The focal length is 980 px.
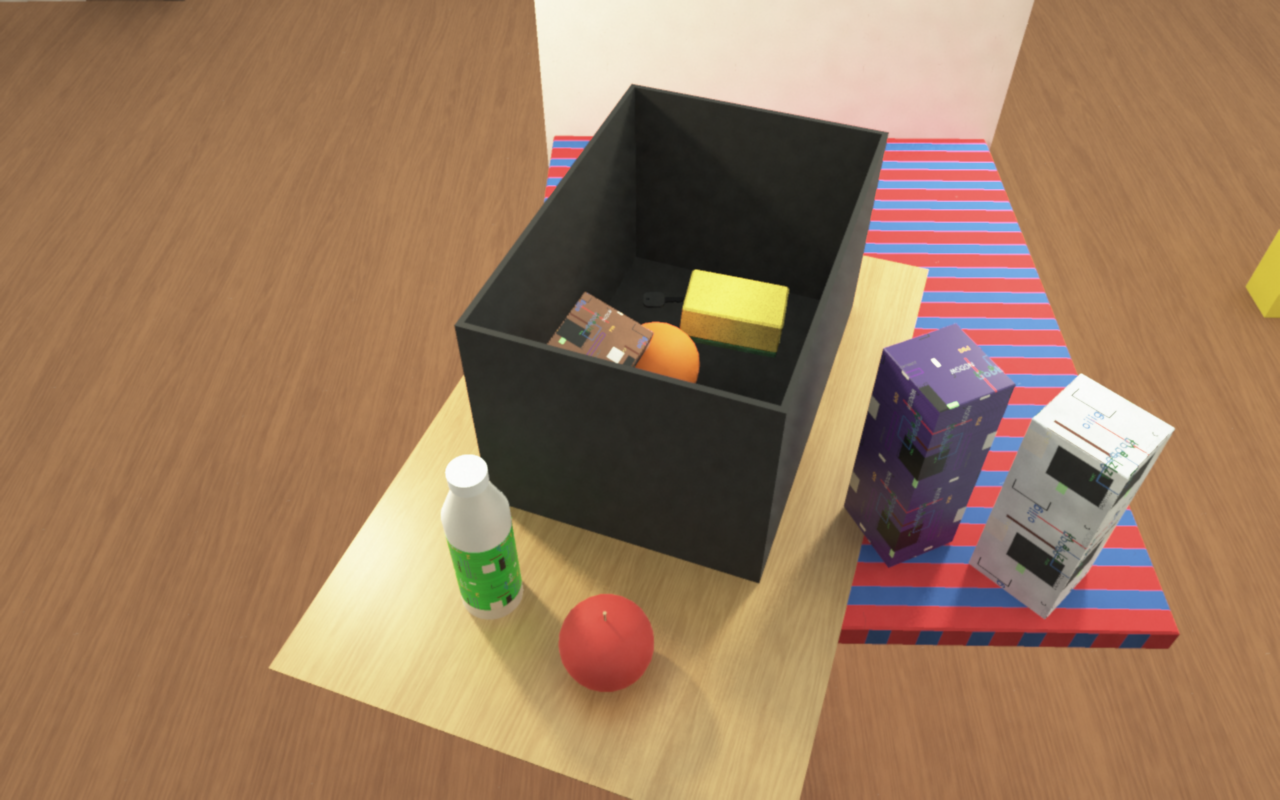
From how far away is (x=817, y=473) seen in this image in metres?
0.924

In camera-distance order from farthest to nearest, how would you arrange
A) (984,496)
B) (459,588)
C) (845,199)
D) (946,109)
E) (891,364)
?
(946,109)
(845,199)
(984,496)
(459,588)
(891,364)

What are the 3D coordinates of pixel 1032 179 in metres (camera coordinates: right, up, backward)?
(1.008, 0.566, -2.507)

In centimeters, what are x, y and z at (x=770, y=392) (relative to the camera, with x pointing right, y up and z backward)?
(13.2, 0.8, -99.1)

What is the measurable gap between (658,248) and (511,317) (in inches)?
13.03

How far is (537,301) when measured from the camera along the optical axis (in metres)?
0.879

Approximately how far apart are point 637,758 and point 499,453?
0.276 meters

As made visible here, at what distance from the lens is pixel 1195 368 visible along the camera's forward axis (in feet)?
6.711

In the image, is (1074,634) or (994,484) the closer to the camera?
(1074,634)

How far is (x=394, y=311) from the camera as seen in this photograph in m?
2.176

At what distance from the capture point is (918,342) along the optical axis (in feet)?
2.464

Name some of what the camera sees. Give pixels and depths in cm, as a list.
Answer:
- sponge (734, 313): 88.8 cm

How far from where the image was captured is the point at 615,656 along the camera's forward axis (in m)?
0.731

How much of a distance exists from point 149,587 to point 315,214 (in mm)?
1069

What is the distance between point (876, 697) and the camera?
5.095ft

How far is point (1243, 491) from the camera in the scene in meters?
1.827

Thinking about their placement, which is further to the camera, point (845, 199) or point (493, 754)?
point (493, 754)

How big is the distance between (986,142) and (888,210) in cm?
22.5
